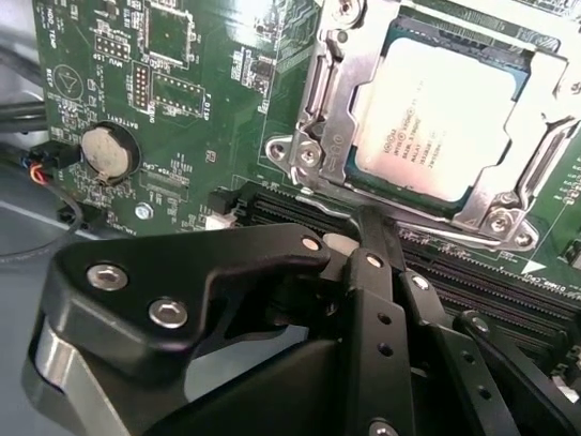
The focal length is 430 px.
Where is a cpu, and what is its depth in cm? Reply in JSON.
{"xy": [440, 118], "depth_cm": 13.1}
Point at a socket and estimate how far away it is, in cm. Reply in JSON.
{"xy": [322, 101], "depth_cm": 13.7}
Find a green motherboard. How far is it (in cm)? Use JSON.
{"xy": [181, 107], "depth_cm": 15.6}
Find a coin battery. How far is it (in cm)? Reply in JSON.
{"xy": [112, 152], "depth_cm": 16.4}
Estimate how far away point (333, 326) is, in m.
0.10
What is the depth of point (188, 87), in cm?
15.1
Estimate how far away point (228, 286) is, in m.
0.09
